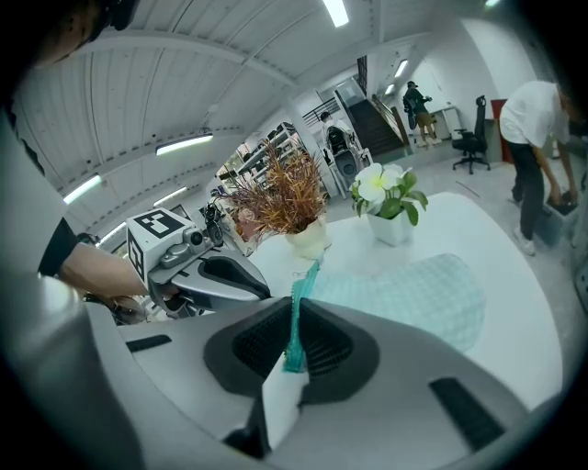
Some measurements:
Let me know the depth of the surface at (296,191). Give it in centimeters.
That's 24.9 cm.
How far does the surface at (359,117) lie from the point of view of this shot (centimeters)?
Somewhere near 350.2 cm.
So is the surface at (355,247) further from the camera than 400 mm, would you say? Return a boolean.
false
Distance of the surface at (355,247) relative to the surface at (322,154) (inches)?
Roughly 127.3 in in a straight line.
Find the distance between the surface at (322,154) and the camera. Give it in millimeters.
The camera is 2923 mm from the surface at (322,154).
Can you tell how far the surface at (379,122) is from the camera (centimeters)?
Roughly 332.9 cm.
